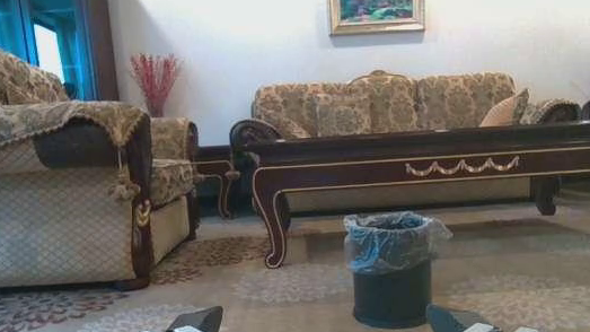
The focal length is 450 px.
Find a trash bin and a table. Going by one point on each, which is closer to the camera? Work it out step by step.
Trash bin: at (392, 270), depth ≈ 115.9 cm
Table: at (459, 157), depth ≈ 176.9 cm
Comparison: 115.9 < 176.9
Closer: trash bin
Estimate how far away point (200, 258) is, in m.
2.067
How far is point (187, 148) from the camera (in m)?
2.360
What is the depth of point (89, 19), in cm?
328.1
